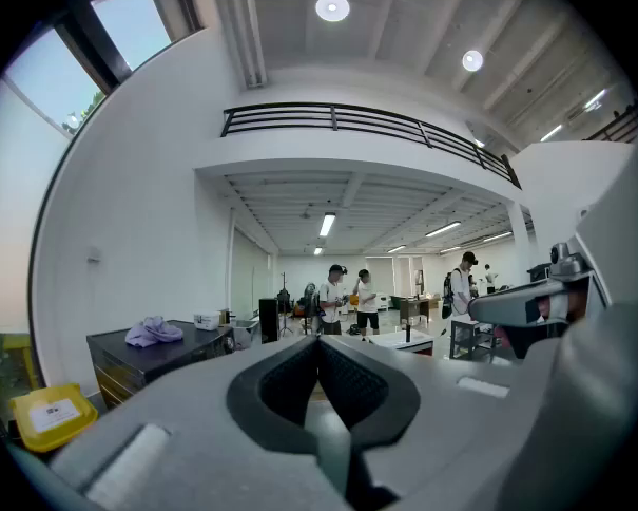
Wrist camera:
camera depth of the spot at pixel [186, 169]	127.0cm
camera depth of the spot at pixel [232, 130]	168.1cm
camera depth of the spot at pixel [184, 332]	60.8cm
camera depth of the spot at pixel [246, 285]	353.0cm
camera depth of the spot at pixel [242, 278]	329.8cm
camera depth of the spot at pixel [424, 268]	536.4cm
